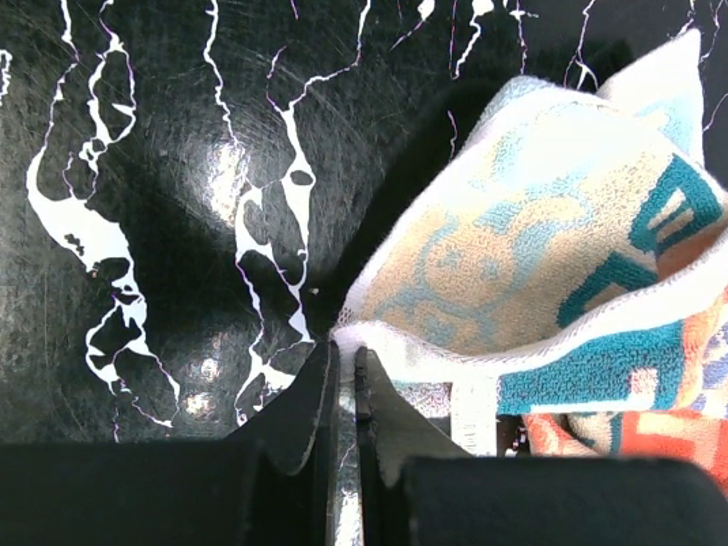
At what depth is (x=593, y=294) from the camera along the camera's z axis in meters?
0.188

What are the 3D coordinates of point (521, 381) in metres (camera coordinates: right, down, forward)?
(0.053, 0.036, 0.176)

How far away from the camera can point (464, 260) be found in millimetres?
180

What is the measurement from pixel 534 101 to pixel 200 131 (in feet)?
0.327

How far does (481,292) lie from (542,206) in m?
0.035

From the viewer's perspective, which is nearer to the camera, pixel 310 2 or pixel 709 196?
pixel 310 2

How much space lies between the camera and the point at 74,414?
0.155 meters

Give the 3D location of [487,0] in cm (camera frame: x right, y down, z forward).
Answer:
(4.0, -8.9, 17.6)

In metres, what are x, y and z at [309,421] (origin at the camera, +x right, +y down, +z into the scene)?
(-0.009, 0.026, 0.090)

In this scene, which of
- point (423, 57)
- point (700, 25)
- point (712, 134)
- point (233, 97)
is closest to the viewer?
point (233, 97)

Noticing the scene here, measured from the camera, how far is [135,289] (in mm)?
153

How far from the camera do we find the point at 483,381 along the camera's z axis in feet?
0.562

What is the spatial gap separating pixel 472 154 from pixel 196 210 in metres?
0.083

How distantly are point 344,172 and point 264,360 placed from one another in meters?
0.067

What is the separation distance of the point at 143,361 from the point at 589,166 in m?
0.157

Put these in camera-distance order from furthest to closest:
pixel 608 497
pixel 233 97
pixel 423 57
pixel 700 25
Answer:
pixel 700 25 > pixel 423 57 > pixel 233 97 > pixel 608 497

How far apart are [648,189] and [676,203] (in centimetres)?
1.4

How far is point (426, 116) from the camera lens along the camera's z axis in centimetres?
17.8

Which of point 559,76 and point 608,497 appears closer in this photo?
point 608,497

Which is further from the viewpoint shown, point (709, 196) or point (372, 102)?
point (709, 196)

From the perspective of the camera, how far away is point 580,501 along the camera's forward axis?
0.103 feet

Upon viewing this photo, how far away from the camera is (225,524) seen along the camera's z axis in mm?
41

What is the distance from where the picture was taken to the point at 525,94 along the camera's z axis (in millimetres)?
164
